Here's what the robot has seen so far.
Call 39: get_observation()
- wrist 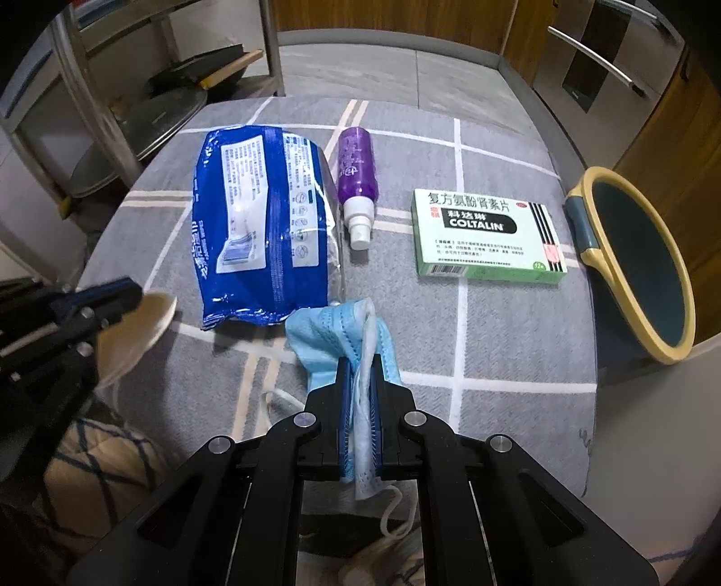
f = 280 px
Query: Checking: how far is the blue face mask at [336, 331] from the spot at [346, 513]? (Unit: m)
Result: Close to 0.117 metres.
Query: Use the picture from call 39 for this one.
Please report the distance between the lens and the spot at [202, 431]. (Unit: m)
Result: The camera is 0.144 metres from the spot at [202, 431].
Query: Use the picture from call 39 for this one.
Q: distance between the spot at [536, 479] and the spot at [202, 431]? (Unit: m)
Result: Somewhere around 0.181 metres.
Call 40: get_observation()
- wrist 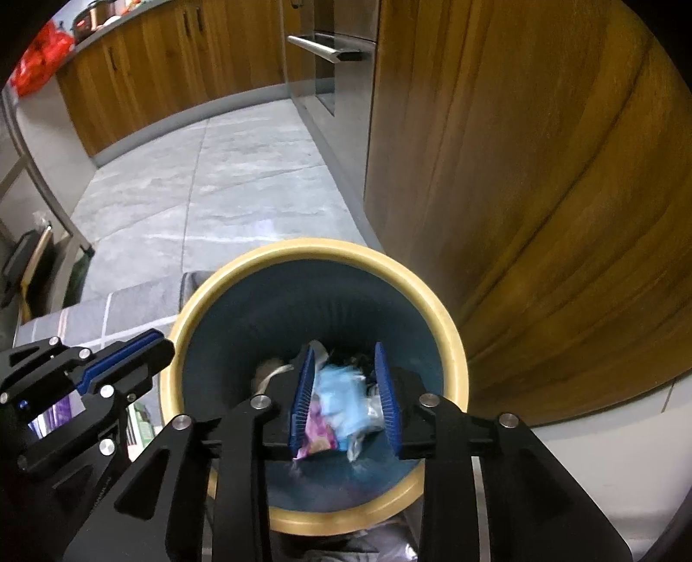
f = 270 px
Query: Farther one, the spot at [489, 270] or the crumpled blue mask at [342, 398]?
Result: Probably the crumpled blue mask at [342, 398].
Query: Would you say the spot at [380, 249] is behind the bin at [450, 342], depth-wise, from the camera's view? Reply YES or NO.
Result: YES
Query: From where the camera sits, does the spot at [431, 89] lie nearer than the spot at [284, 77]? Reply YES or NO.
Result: YES
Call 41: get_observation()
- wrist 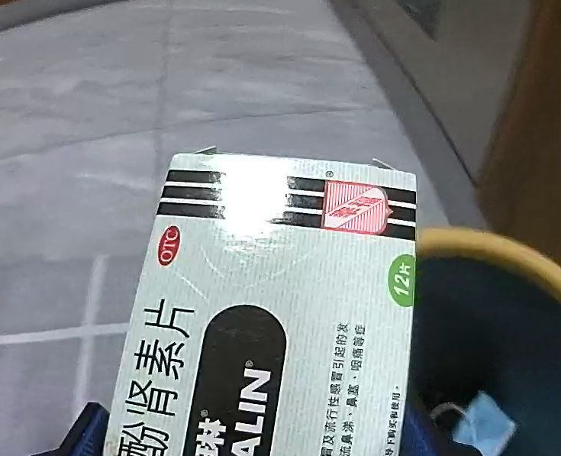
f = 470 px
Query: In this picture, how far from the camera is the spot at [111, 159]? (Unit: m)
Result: Around 0.798 metres.
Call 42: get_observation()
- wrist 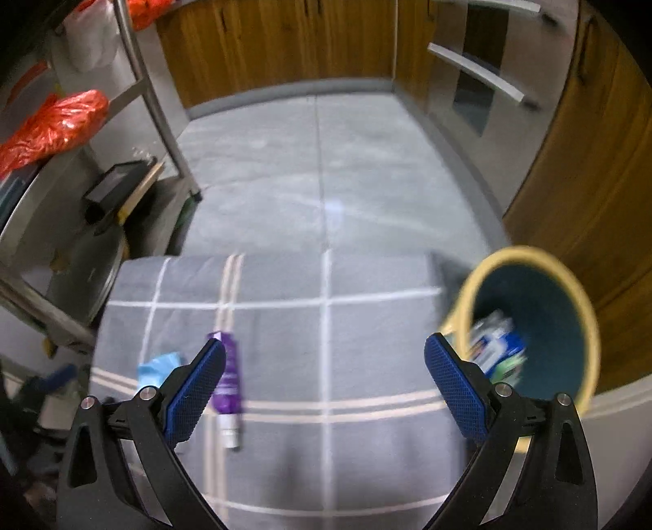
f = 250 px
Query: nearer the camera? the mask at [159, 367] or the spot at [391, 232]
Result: The mask at [159, 367] is in front.
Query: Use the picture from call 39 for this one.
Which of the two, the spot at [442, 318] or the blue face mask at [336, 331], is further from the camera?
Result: The spot at [442, 318] is more distant.
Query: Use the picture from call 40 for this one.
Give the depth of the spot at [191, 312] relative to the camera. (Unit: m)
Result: 0.213 metres from the camera.
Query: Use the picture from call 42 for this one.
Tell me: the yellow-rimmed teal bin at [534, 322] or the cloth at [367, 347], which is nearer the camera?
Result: It's the cloth.
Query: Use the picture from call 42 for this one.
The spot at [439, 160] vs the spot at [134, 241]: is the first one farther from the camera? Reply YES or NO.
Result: YES
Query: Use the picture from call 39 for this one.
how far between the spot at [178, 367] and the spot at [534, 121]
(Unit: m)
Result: Around 1.179 metres, point to point.
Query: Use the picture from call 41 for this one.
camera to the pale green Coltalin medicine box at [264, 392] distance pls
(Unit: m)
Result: It's about 0.102 metres away.
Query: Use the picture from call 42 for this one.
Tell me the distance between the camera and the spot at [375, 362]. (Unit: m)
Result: Somewhere near 0.247 metres.
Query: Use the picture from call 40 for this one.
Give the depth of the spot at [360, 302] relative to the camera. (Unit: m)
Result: Around 0.295 metres.
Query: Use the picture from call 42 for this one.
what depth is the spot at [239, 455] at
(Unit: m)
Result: Estimated at 0.200 metres.
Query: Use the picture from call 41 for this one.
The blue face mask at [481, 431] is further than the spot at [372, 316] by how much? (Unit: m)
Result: Roughly 0.261 metres farther from the camera.
